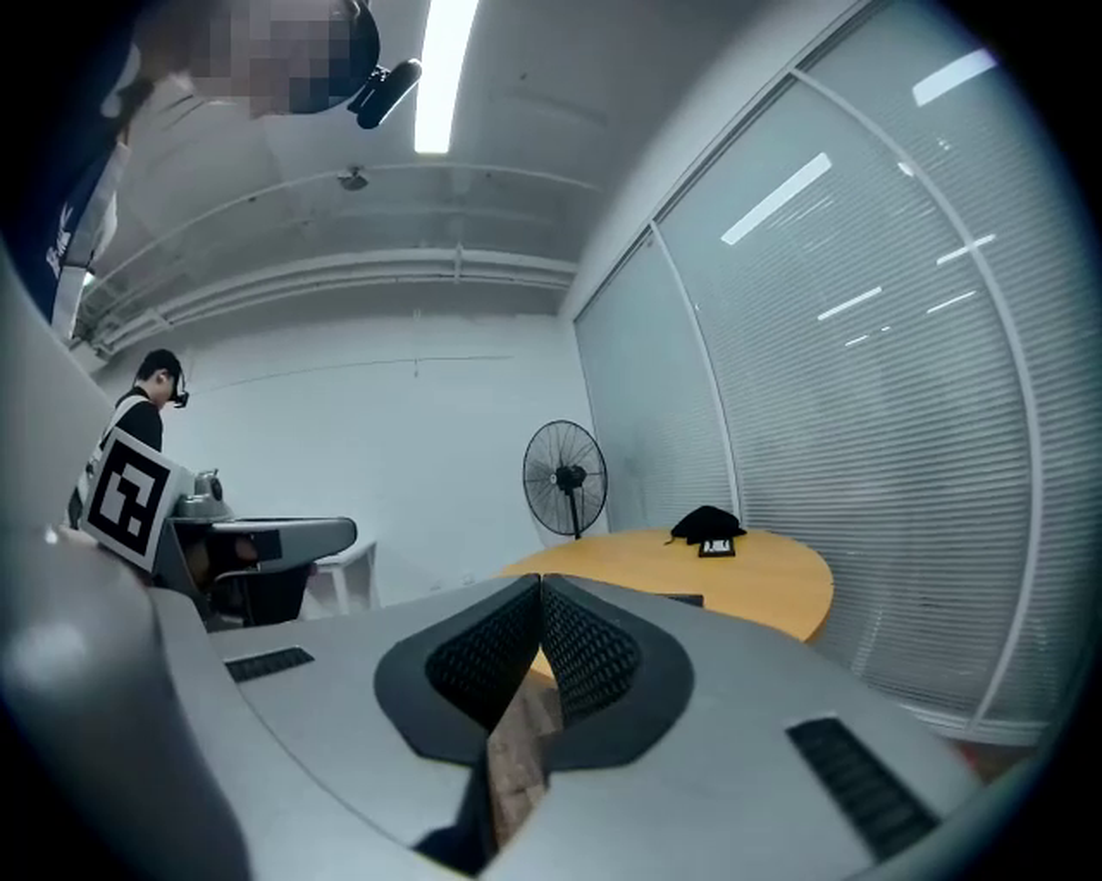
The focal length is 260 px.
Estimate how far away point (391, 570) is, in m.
1.531
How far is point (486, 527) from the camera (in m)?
1.806
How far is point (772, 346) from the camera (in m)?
0.772
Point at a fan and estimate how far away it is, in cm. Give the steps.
Pixel: (563, 463)
Opposite edges: (524, 479), (605, 479)
Span in pixels = 605 - 524 = 81 px
Actual span ≈ 54.2 cm
Depth = focal length · actual span / span in pixels = 260 · 54.2 / 81 = 174.0 cm
